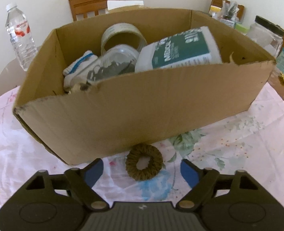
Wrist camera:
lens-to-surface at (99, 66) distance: 15.6 cm.
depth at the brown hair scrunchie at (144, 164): 15.7 cm.
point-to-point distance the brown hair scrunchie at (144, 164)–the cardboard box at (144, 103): 7.9 cm.
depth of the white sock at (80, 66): 21.8 cm.
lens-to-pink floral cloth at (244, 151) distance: 16.4 cm.
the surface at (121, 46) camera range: 15.7 cm.
